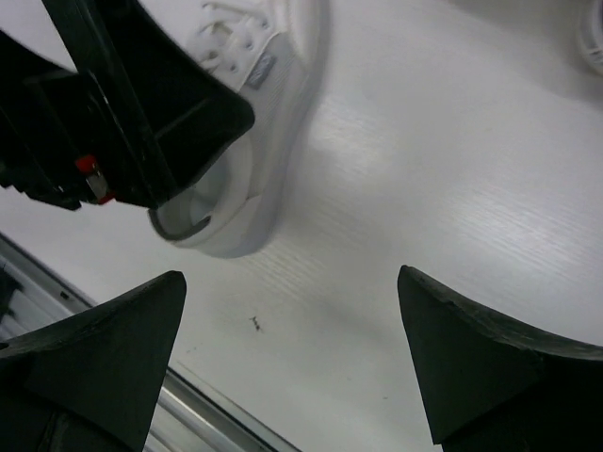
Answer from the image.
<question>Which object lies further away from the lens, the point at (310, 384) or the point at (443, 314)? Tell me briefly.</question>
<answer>The point at (310, 384), by depth.</answer>
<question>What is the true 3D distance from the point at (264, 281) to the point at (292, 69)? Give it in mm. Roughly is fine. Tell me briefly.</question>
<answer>Around 161 mm, point to point.</answer>
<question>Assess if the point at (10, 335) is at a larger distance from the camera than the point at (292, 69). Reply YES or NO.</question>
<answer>YES</answer>
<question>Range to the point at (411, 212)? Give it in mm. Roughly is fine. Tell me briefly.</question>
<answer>269 mm.</answer>
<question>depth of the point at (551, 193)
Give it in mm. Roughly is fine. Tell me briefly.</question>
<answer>Roughly 244 mm from the viewpoint.</answer>
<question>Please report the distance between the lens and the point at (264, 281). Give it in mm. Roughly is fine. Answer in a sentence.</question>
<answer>The point at (264, 281) sits about 302 mm away.</answer>
